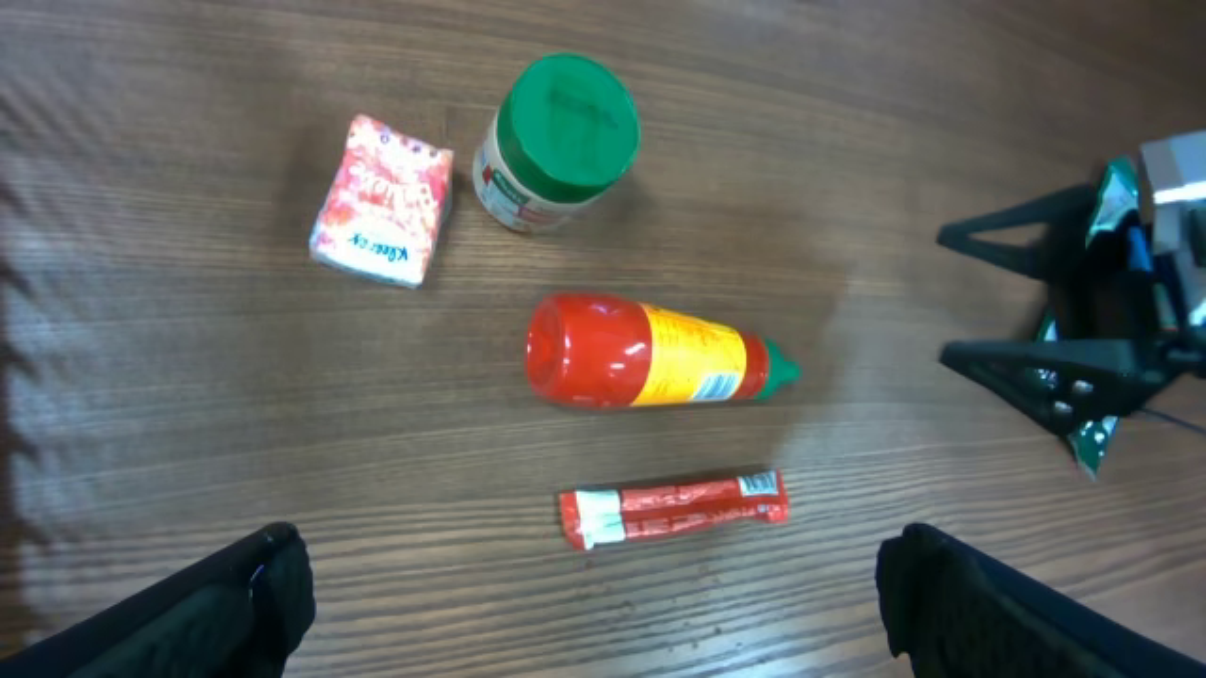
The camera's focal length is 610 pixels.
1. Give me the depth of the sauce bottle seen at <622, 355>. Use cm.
30.8 centimeters
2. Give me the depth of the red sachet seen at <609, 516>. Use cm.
34.9 centimeters
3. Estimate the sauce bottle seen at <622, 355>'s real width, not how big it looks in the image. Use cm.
5.1 centimeters
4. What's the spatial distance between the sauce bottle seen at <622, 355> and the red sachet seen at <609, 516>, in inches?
4.0 inches
